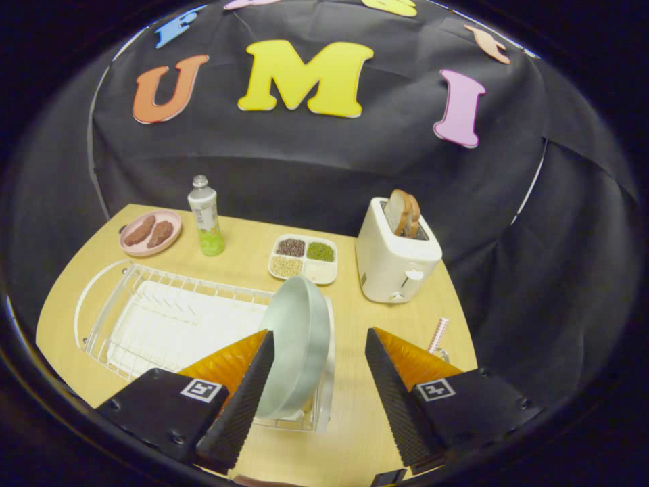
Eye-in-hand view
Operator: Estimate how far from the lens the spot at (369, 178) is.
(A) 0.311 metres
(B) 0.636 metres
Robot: (B)
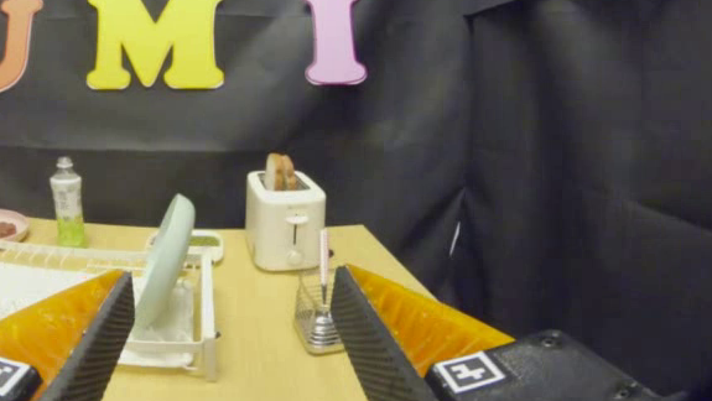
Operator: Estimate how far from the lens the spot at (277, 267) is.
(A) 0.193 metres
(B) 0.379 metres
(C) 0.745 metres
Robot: (C)
